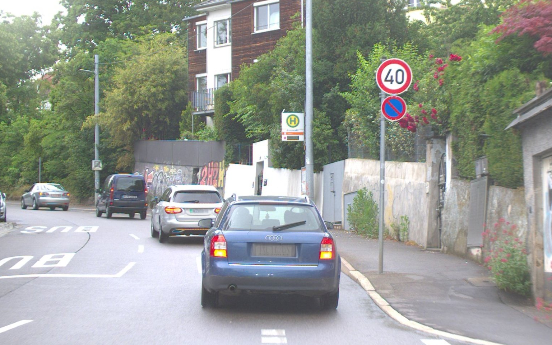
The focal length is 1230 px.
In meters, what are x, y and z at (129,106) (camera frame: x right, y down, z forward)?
(-8.03, -3.57, 67.59)

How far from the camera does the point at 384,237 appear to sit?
3080cm

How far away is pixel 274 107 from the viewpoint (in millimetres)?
46026

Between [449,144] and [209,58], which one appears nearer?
[449,144]

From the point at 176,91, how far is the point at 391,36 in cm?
2933

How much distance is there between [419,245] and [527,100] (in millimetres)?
8192

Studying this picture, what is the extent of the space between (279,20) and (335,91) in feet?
72.8

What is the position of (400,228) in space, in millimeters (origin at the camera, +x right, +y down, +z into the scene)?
(3033, 1356, 29904)

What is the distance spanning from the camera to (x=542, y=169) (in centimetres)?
1801

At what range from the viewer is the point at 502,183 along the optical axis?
71.4 ft

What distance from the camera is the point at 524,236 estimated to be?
767 inches

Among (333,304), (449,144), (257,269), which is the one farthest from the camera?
(449,144)

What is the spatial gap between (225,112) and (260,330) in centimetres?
5262

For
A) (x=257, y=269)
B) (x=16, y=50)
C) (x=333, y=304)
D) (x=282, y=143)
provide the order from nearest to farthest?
(x=257, y=269)
(x=333, y=304)
(x=16, y=50)
(x=282, y=143)

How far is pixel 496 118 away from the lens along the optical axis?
901 inches

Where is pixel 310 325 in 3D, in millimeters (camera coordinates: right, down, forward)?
(386, 1704, 13778)

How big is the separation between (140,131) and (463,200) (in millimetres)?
44385

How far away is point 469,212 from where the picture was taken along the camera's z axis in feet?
78.7

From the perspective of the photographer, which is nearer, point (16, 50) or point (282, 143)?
point (16, 50)

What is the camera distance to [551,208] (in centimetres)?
1793

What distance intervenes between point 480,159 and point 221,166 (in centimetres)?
3236

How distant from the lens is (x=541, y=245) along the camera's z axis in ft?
59.6

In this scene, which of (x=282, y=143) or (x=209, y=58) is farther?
(x=209, y=58)
